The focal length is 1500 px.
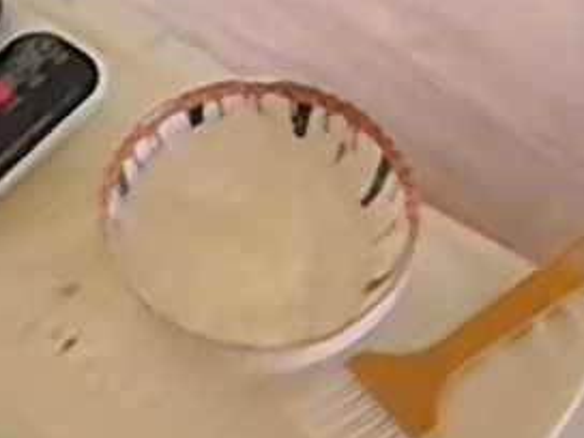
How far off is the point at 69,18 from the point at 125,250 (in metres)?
0.163

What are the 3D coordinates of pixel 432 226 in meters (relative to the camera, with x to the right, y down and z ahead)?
(0.056, 0.003, 0.619)

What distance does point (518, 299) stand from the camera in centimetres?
59.9

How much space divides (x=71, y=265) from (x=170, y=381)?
68 mm

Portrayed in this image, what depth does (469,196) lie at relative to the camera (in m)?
1.514

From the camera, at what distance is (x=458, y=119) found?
1.527 m

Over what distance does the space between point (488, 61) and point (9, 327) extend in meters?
1.072

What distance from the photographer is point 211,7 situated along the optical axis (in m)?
1.582

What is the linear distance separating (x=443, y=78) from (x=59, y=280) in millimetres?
999

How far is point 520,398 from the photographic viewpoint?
59.3 centimetres

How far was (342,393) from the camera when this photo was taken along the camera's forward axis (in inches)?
22.72

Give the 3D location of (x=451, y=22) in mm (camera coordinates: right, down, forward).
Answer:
(167, -207, 1597)

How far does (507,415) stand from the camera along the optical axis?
0.589 meters

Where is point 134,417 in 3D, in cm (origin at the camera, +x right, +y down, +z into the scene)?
(-5.9, 7.4, 55.8)

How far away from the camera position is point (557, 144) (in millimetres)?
1524

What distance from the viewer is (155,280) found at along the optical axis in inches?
21.38
